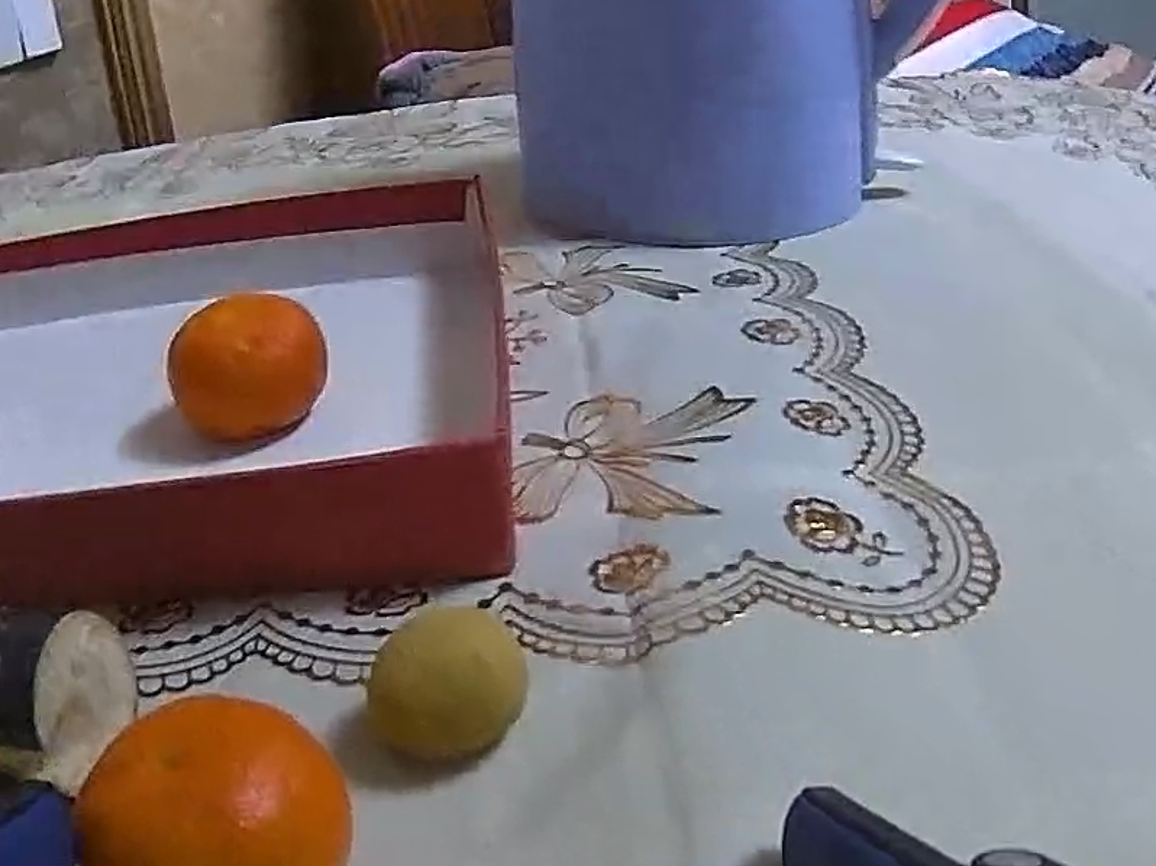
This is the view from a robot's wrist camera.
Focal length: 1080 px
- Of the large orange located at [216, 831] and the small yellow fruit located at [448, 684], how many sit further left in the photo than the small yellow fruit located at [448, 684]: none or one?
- one
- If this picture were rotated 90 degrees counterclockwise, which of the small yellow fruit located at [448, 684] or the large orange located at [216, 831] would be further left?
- the small yellow fruit
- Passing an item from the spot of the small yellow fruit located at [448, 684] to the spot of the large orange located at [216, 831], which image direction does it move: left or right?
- left
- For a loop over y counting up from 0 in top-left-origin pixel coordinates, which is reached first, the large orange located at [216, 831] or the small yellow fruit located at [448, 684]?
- the small yellow fruit
